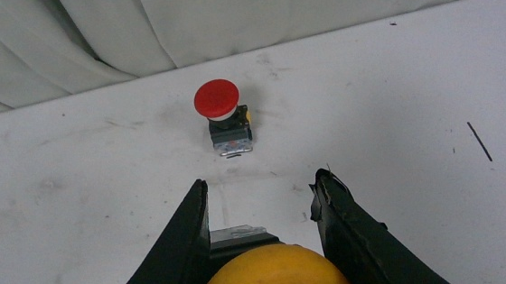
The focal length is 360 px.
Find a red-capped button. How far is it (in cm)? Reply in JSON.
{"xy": [218, 96], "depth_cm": 29.8}
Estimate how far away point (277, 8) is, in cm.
36.0
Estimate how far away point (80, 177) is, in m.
0.382
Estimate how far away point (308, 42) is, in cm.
40.9
